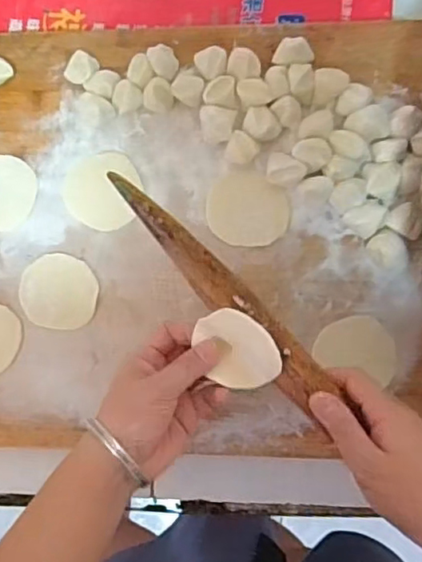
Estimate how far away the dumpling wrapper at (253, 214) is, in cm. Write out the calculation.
Endpoints: (205, 210), (291, 210)
Real span ≈ 7.3 cm
Span in the image = 291 − 205 = 86 px
Focal length ≈ 580 px
Depth = focal length × real span ÷ span in the image = 580 × 7.3 ÷ 86 = 49.2 cm
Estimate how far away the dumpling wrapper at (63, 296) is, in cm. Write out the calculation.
Endpoints: (17, 291), (99, 290)
Real span ≈ 7.1 cm
Span in the image = √((99 − 17)² + (291 − 290)²) = 82 px
Depth = focal length × real span ÷ span in the image = 580 × 7.1 ÷ 82 = 50.2 cm
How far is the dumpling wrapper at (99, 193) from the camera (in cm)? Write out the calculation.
Endpoints: (105, 151), (104, 232)
Real span ≈ 7.0 cm
Span in the image = √((105 − 104)² + (232 − 151)²) = 81 px
Depth = focal length × real span ÷ span in the image = 580 × 7.0 ÷ 81 = 50.1 cm
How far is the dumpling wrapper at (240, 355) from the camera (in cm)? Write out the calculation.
Endpoints: (191, 345), (277, 345)
Real span ≈ 5.9 cm
Span in the image = 277 − 191 = 86 px
Depth = focal length × real span ÷ span in the image = 580 × 5.9 ÷ 86 = 39.8 cm
